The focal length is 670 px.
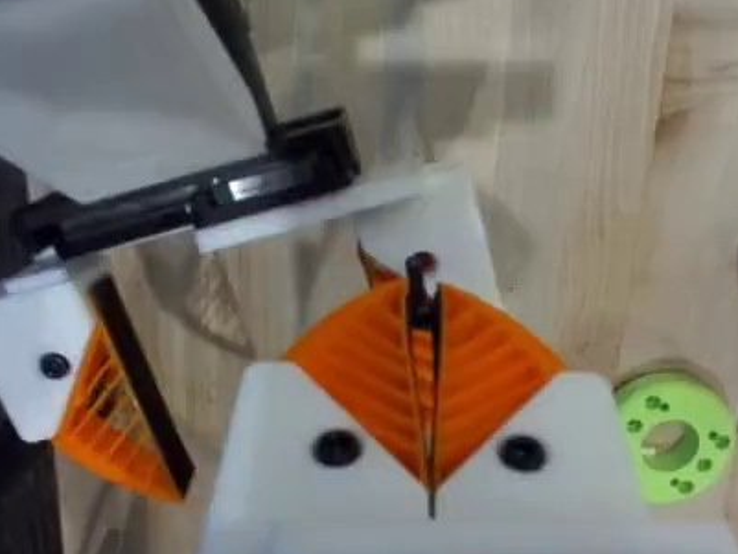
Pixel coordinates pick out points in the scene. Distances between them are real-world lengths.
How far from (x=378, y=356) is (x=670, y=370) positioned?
321 mm

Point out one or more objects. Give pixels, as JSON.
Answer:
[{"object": "screw", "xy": [418, 271]}]

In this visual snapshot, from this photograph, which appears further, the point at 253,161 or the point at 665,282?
the point at 665,282

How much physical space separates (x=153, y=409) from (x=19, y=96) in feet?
0.469

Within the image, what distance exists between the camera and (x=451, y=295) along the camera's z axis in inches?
7.26

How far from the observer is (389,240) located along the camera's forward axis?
0.219 metres

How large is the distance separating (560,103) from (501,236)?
0.084 m

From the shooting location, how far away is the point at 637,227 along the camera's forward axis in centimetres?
39.9

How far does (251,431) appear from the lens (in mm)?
144

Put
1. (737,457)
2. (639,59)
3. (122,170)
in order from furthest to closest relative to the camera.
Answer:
(737,457) → (639,59) → (122,170)

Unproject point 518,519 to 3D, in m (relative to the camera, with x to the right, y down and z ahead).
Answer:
(0.027, 0.044, 0.119)

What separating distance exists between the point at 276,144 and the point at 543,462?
4.62 inches

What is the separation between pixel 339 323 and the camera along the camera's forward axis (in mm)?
178

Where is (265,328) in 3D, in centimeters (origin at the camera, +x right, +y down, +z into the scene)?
(-6.3, 3.2, 42.0)

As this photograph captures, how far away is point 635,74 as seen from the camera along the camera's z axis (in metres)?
0.374

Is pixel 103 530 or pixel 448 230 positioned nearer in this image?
pixel 448 230

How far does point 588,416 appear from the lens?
147 mm

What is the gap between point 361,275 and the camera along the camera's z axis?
41.0 centimetres
